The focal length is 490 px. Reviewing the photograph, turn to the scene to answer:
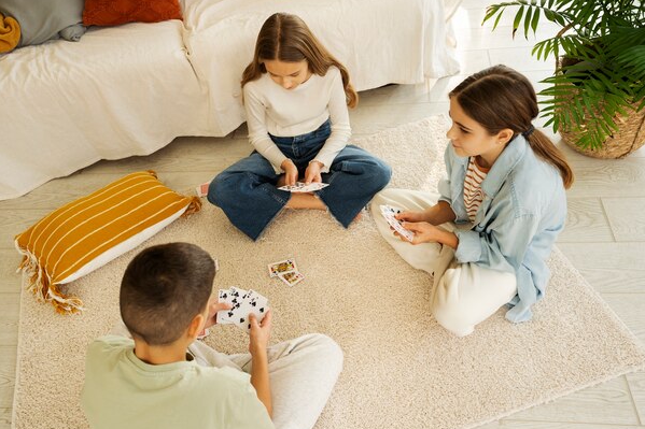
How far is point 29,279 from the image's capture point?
2215 mm

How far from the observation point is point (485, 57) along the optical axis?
3.12m

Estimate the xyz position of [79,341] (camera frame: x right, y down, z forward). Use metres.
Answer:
(-1.00, 0.52, 2.02)

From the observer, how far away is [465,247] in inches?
69.2

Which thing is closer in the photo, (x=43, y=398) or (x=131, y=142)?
(x=43, y=398)

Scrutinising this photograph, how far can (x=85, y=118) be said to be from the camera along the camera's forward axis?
2527 millimetres

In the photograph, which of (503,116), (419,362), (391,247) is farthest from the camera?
(391,247)

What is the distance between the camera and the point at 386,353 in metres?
1.87

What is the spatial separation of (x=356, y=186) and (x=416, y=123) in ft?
2.61

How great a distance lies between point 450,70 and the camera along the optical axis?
9.88ft

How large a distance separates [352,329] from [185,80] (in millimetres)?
1513

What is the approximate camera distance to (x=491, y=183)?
5.59 feet

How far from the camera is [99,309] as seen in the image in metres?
2.11

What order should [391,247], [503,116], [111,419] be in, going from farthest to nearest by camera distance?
[391,247] > [503,116] > [111,419]

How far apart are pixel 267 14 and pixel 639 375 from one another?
7.37ft

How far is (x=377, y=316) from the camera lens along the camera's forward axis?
1983 mm

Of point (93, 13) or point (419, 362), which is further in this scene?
point (93, 13)

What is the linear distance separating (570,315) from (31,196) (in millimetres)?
2691

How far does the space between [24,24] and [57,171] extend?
0.76 m

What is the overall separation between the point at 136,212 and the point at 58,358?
0.69 metres

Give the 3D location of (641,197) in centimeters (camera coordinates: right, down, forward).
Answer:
(147, -8, 227)

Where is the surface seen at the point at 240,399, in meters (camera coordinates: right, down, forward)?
(-0.19, 0.44, 1.15)

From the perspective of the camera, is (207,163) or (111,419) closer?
(111,419)
